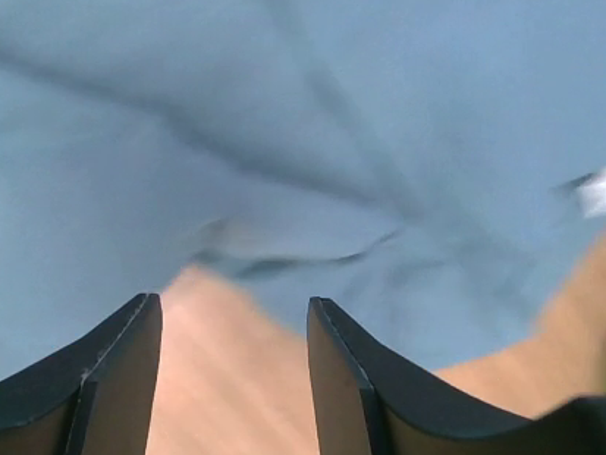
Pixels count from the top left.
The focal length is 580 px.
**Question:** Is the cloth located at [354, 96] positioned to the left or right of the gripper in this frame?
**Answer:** Right

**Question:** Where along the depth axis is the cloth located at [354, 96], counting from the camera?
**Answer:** 10.8 inches

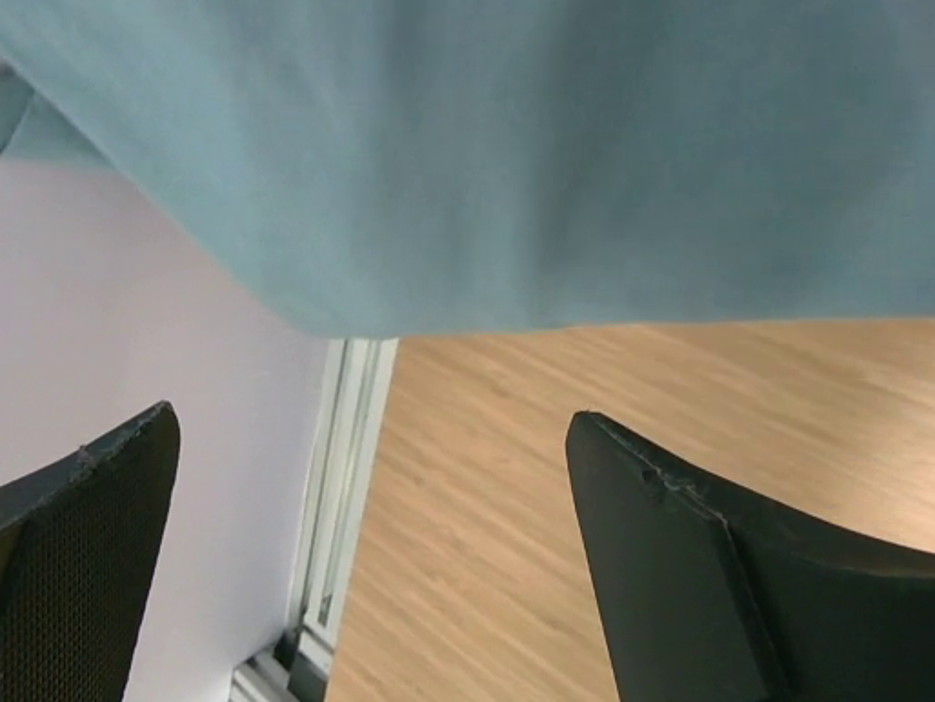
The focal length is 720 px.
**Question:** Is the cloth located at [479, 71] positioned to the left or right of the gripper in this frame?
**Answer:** Right

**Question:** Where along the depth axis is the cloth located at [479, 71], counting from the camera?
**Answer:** 6.6 inches

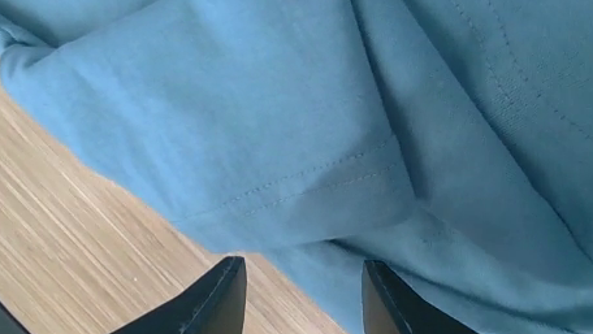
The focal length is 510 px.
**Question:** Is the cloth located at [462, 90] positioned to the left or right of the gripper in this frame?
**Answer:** Right

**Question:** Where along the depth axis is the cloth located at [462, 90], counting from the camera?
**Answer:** 5.3 inches

